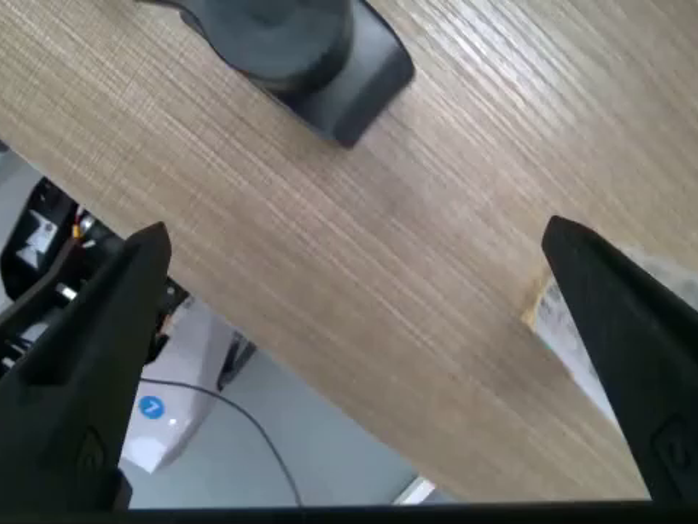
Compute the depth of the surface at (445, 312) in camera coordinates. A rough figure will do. 25 cm.
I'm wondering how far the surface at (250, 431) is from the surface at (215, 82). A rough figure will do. 108 cm or so.
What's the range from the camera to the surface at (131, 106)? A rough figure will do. Roughly 23 cm from the viewpoint.
